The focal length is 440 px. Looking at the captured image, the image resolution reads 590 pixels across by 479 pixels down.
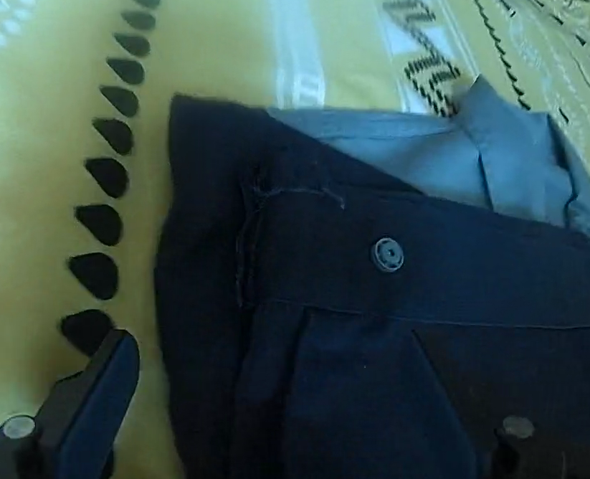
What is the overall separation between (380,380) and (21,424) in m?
0.103

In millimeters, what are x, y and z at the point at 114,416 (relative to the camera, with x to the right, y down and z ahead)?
(-40, 40, 88)

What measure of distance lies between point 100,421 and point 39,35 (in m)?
0.169

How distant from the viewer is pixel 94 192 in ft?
0.465

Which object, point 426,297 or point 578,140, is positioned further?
point 578,140

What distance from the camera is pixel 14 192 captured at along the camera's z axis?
0.414 ft

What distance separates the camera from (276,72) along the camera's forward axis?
0.708 ft

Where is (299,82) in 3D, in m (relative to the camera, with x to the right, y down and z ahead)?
(0.003, -0.082, 0.220)

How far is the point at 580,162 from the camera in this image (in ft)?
0.947

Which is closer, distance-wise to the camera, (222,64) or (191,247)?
(191,247)

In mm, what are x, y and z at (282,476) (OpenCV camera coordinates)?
(-3, 67, 112)

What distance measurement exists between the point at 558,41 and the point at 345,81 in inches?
21.62

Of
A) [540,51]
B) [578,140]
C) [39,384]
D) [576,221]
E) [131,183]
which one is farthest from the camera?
[540,51]

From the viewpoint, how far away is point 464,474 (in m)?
0.070

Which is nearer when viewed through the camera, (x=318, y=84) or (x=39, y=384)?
(x=39, y=384)

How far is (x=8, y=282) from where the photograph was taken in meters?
0.113

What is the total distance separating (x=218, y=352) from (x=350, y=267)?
0.052m

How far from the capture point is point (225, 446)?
117 mm

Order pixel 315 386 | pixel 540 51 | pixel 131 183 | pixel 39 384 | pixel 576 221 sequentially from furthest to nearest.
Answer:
pixel 540 51
pixel 576 221
pixel 131 183
pixel 315 386
pixel 39 384

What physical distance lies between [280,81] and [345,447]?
171mm

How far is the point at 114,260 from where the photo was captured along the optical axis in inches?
5.31

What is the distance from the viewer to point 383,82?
0.842 feet

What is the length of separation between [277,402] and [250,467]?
0.069ft
